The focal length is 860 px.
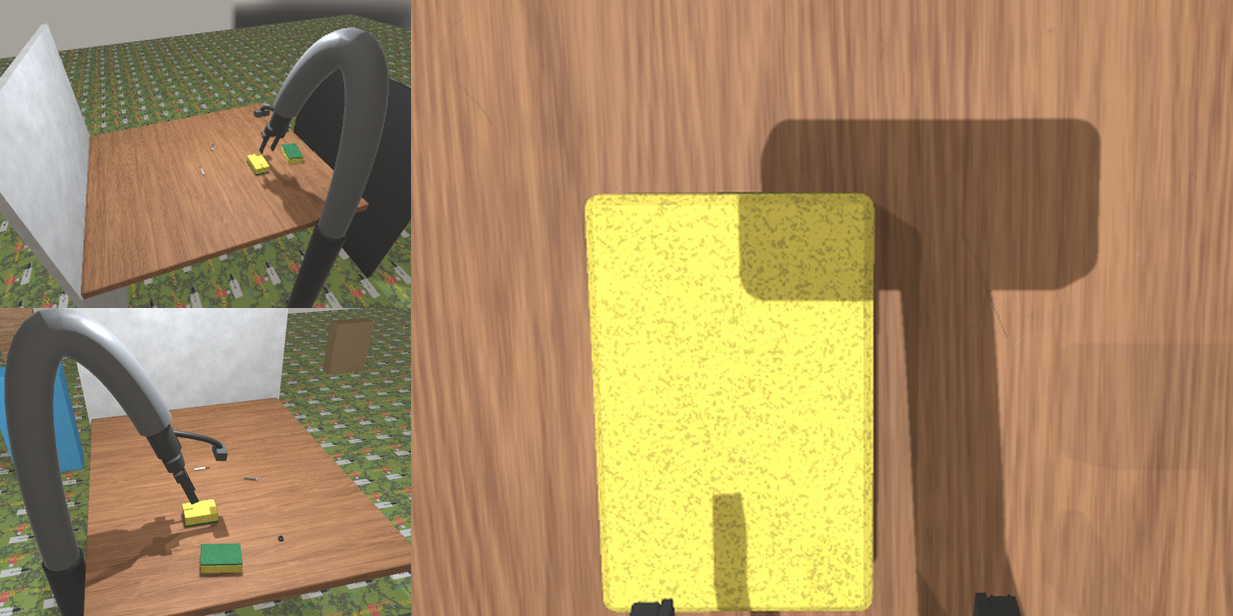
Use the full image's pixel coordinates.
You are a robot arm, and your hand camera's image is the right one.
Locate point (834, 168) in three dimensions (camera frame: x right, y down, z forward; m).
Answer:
(0.003, -0.032, 0.198)

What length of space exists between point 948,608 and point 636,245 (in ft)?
0.392

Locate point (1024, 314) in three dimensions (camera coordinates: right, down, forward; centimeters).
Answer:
(4.8, 0.1, 20.2)

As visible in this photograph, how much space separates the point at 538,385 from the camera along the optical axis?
20.6 centimetres

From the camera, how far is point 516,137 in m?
0.197

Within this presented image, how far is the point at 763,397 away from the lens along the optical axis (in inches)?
6.66

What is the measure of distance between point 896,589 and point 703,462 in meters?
0.071

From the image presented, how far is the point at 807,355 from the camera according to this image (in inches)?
6.61

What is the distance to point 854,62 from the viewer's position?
194mm

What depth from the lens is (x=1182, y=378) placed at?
204mm

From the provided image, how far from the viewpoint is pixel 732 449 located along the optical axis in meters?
0.171

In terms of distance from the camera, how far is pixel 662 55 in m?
0.194
